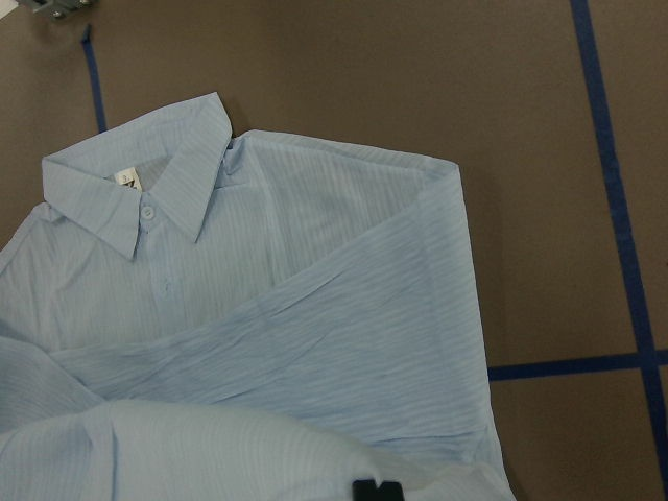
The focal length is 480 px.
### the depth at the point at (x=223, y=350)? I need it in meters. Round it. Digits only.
0.41

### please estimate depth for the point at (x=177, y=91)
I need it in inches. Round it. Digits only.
16

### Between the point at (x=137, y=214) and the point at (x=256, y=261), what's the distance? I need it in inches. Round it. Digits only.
5

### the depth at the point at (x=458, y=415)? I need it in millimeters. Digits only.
340

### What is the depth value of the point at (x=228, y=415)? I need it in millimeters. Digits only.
234

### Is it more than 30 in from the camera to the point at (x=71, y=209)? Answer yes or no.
No.

